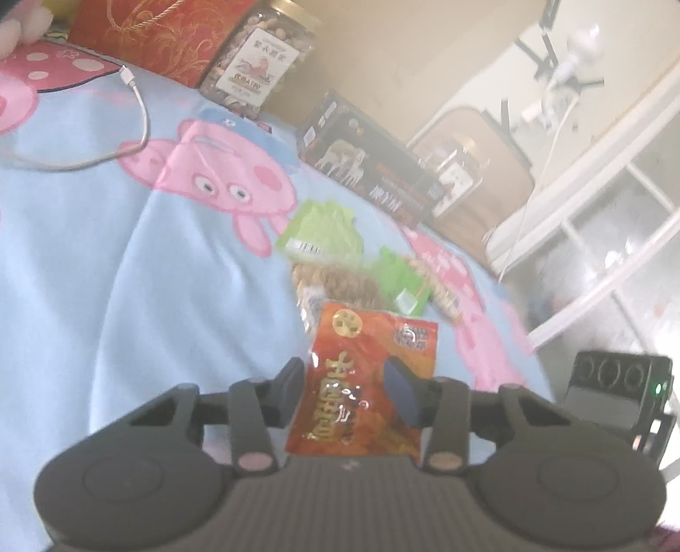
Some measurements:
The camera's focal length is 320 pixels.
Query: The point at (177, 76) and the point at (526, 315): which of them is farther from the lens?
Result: The point at (526, 315)
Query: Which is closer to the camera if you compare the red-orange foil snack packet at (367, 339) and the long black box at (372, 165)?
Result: The red-orange foil snack packet
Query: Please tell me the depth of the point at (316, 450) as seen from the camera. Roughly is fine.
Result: 0.13 metres
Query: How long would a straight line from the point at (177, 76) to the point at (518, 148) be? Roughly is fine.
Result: 0.66 metres
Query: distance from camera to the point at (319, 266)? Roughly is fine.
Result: 0.21 metres
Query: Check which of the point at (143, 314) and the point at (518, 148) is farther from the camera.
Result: The point at (518, 148)
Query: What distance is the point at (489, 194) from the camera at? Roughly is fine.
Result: 0.67 metres
